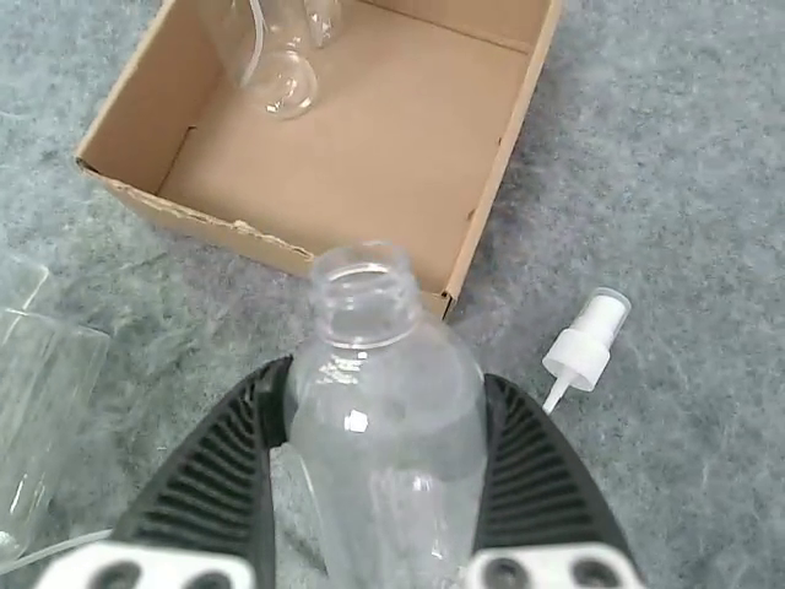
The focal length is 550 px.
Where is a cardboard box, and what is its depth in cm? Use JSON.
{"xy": [369, 161], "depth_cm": 28.4}
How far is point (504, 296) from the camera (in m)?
0.265
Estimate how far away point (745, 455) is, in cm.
24.4
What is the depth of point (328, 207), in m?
0.278
